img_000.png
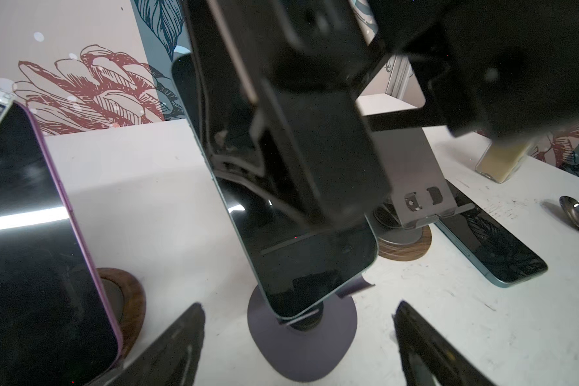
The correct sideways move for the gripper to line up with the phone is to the right.
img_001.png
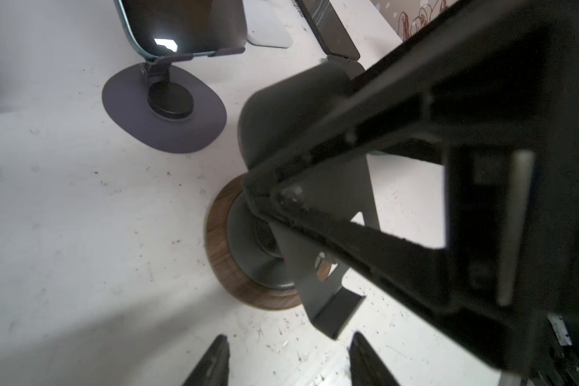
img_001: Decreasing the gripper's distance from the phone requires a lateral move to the left.
